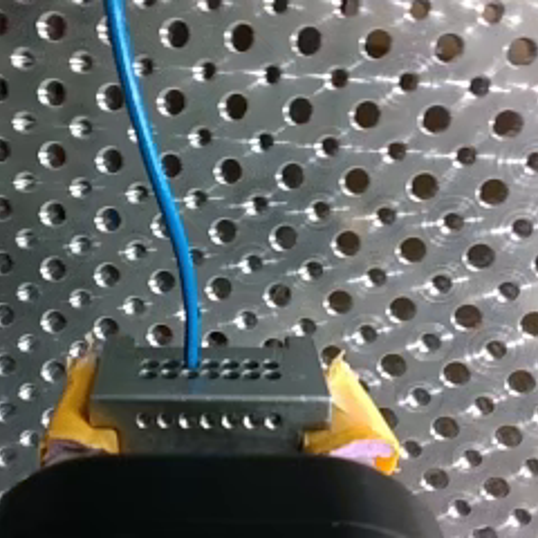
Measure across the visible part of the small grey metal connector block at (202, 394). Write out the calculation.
Real span ≈ 4.1 cm
Edge pixels: (93, 394), (328, 394)
Span in pixels = 328 - 93 = 235 px
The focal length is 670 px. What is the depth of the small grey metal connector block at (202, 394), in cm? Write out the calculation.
Distance from the camera = focal length × real span / span in pixels = 670 × 4.1 / 235 = 11.7 cm
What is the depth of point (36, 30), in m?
0.216
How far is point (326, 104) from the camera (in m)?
0.206
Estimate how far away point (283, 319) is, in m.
0.229
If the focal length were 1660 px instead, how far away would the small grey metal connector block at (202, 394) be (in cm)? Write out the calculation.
Distance from the camera = focal length × real span / span in pixels = 1660 × 4.1 / 235 = 29.0 cm
